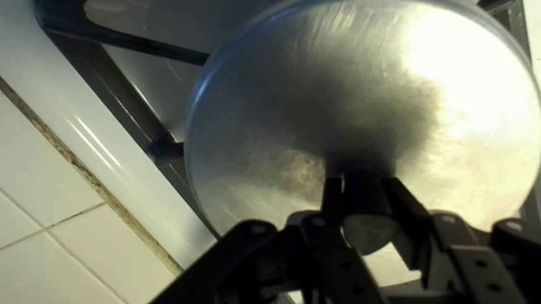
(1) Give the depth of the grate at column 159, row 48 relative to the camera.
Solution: about 22 cm
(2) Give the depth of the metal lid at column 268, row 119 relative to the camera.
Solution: about 16 cm
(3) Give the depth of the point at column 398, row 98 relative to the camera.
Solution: about 15 cm
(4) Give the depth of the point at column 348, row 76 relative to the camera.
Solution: about 14 cm
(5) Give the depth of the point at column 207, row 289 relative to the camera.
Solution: about 10 cm
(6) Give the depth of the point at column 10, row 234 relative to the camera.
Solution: about 32 cm
